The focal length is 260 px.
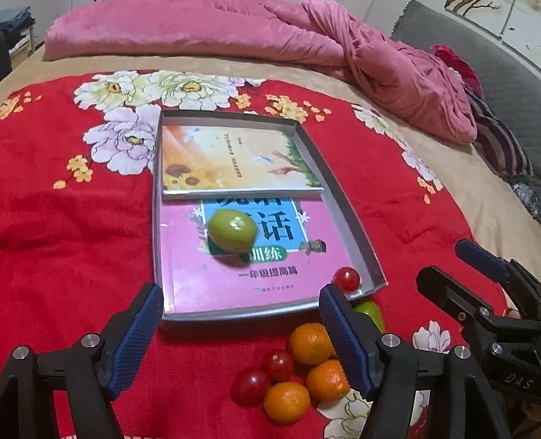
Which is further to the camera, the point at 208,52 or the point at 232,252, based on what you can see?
the point at 208,52

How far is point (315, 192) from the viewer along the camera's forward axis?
1.146 ft

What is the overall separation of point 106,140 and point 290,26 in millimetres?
707

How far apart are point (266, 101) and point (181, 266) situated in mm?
373

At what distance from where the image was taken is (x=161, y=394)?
16.2 centimetres

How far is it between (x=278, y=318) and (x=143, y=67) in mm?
595

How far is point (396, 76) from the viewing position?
58.9cm

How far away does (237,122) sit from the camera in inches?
15.58

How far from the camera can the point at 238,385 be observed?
0.18 m

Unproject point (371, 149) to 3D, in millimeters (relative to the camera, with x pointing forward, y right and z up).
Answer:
(472, 197, 133)

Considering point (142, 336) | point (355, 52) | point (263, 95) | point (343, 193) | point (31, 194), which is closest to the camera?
point (142, 336)

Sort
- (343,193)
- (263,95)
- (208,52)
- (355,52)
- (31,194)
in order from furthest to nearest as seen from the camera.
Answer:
(355,52) → (208,52) → (263,95) → (343,193) → (31,194)

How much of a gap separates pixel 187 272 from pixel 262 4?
4.109 feet

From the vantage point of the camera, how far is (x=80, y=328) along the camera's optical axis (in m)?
0.17

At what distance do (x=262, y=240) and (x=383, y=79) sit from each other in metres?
0.64

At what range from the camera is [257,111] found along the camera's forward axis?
445mm

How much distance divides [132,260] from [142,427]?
0.509 ft

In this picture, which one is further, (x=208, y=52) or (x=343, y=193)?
(x=208, y=52)

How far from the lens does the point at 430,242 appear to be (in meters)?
0.37

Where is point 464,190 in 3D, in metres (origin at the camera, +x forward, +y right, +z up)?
(0.544, 0.501, 0.071)

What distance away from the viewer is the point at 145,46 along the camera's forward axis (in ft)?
1.70

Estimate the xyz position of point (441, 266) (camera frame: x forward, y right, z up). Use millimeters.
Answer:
(343, 266, -72)

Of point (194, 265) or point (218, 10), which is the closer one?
point (194, 265)
